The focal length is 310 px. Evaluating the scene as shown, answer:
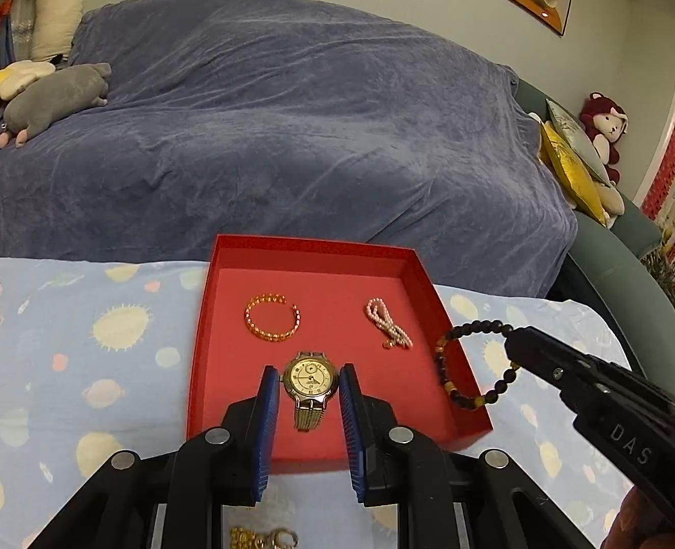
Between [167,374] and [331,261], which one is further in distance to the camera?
[331,261]

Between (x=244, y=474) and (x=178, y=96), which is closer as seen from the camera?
(x=244, y=474)

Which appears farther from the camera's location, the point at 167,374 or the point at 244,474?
the point at 167,374

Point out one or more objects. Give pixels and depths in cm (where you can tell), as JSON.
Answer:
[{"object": "red box", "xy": [203, 343]}, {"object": "coiled pink pearl strand", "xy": [387, 323]}, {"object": "open gold bangle", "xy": [271, 317]}, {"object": "dark bead bracelet", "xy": [468, 358]}, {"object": "gold chain", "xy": [254, 547]}, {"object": "gold watch", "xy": [312, 383], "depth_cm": 11.2}]

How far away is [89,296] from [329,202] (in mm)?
585

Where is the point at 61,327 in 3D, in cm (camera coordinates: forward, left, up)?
(23.2, 28.5, -5.0)

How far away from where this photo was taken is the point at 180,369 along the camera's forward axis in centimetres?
25.0

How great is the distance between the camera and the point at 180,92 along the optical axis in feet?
2.822

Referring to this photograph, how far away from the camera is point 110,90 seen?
32.83 inches

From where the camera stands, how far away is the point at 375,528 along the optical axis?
0.187m

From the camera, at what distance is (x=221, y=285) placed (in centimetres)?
33.8

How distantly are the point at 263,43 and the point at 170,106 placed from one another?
0.389 meters

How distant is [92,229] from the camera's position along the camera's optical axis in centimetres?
65.4

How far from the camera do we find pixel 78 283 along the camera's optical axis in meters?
0.276

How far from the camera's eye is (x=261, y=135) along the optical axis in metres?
0.720

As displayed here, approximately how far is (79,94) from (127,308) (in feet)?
3.208

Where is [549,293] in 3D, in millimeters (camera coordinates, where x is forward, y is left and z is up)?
(1075, -867, -57)

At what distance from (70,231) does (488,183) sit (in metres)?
1.241
